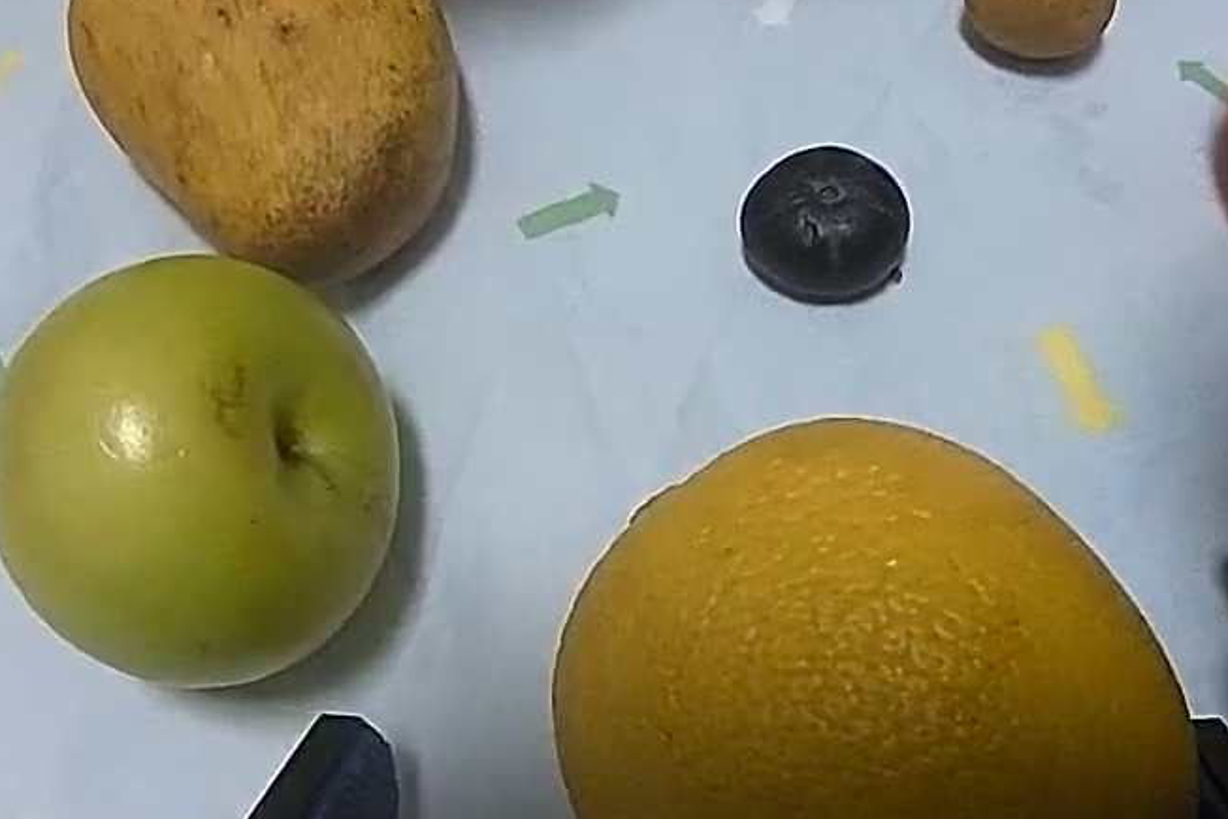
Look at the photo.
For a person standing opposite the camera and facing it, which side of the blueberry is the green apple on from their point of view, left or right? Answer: Right.
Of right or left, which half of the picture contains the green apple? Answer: Left.
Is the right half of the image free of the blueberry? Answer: No.
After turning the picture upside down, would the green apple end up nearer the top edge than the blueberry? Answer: Yes.
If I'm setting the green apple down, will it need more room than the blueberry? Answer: Yes.
